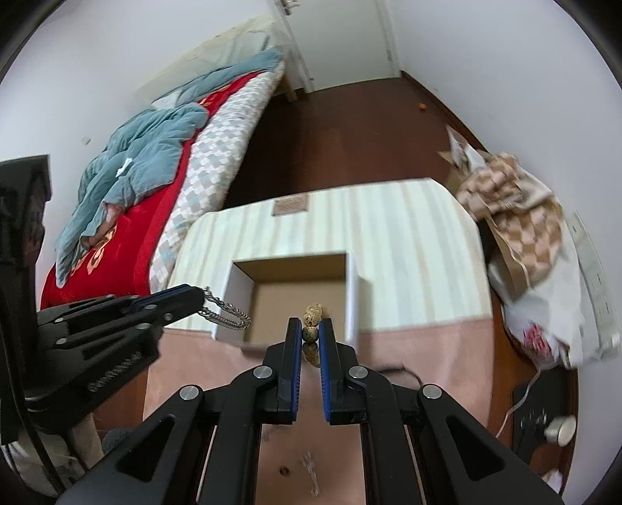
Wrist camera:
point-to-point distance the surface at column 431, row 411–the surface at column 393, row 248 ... 32.8 cm
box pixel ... column 299, row 295
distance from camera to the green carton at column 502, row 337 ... no green carton in view
